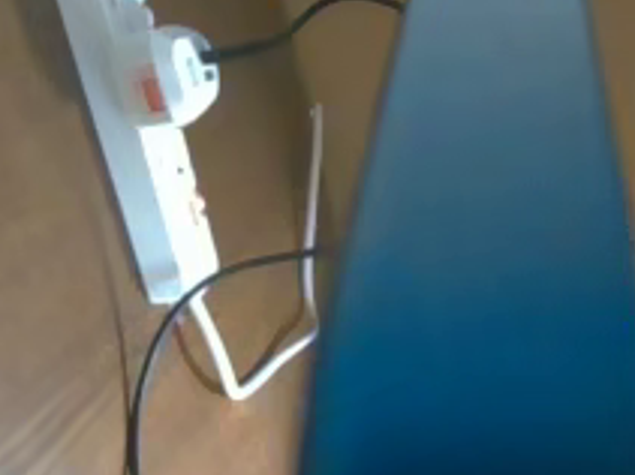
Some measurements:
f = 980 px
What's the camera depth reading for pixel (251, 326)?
~28.5 inches
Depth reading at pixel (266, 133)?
~32.2 inches
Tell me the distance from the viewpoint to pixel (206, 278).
~24.4 inches
